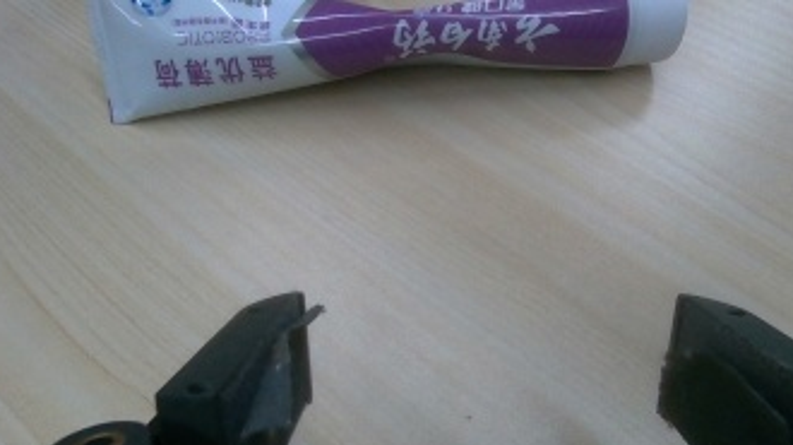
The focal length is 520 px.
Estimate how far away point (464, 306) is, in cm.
14.7
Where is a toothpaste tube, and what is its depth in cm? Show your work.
Location: (193, 54)
Edge pixels: (102, 61), (654, 61)
Size in pixels = 654 - 102 = 552 px
Real size ≈ 19.0 cm
Distance from the camera = focal length * real size / size in pixels = 520 * 19.0 / 552 = 17.9 cm
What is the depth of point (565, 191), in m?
0.170
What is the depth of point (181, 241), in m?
0.154
